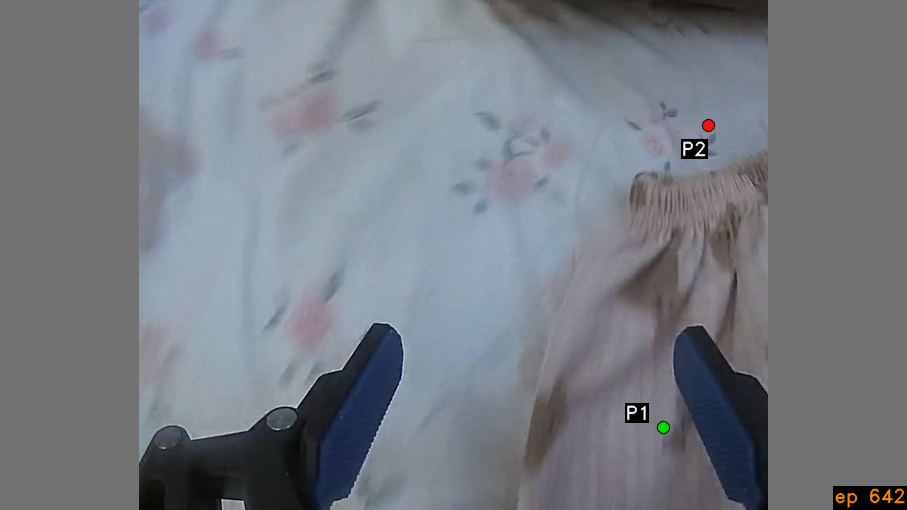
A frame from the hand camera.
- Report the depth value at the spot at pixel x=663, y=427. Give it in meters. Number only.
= 0.141
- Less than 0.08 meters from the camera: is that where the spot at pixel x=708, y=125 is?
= No
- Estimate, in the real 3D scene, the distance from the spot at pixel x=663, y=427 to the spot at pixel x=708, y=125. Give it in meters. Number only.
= 0.153
